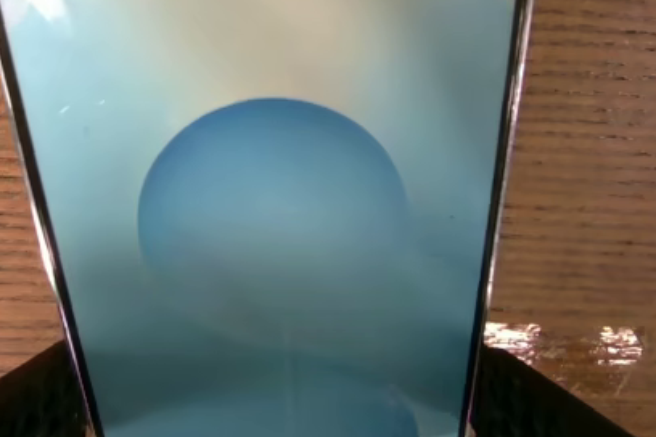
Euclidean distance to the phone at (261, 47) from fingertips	0.06 metres
